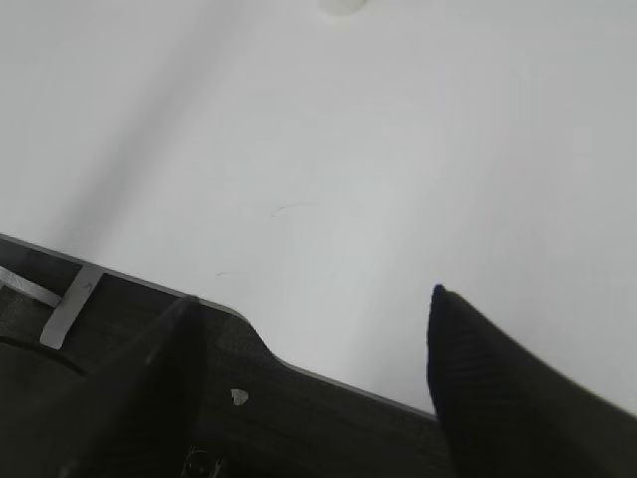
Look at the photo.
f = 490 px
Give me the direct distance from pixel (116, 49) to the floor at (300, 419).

~0.767 m

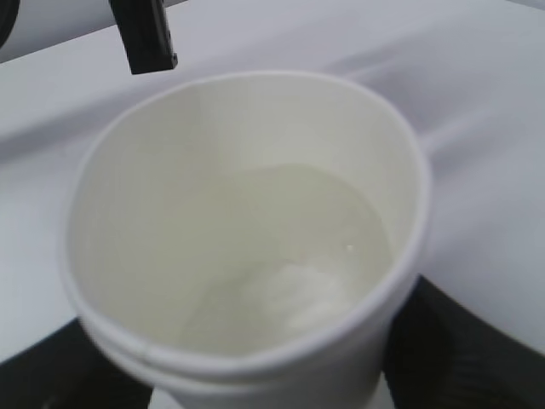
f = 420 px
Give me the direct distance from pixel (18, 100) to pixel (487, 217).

~0.492 m

